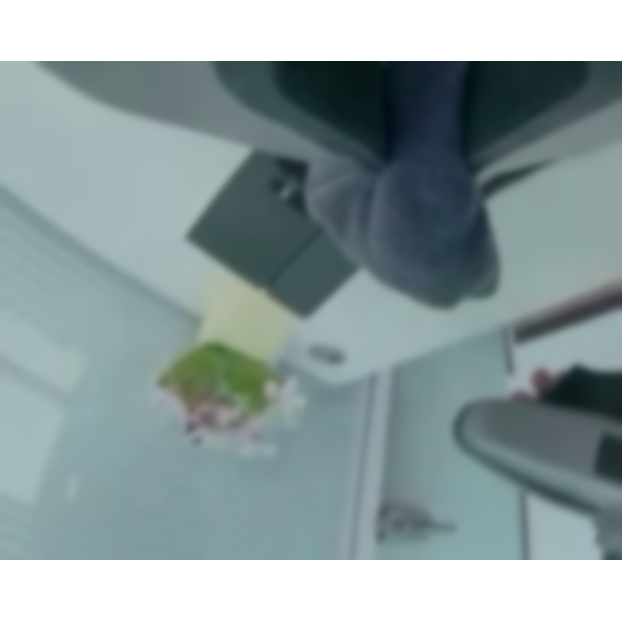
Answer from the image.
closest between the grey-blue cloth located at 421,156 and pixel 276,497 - the grey-blue cloth located at 421,156
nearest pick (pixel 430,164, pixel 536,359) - pixel 430,164
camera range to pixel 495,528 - 80.3 cm
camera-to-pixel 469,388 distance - 102.7 cm
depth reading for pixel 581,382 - 12.9 cm
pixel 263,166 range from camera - 21.3 cm
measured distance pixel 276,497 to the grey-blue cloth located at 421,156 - 56.9 cm
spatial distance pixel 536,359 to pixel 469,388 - 56.6 cm
